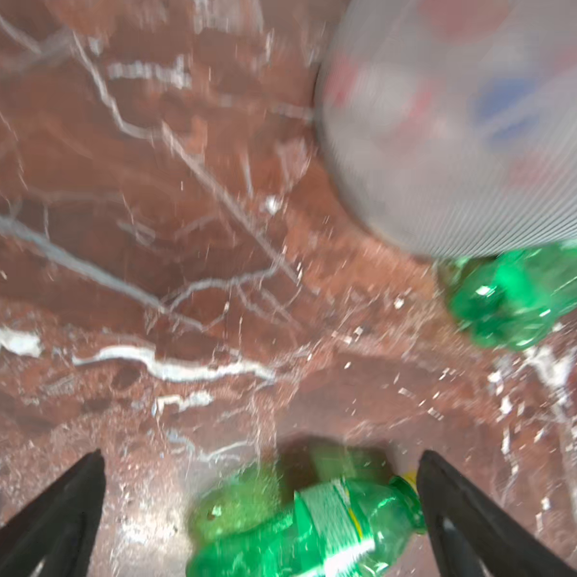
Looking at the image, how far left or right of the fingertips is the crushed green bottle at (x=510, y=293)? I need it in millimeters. right by 174 mm
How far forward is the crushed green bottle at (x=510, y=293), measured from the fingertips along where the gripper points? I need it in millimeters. 133 mm
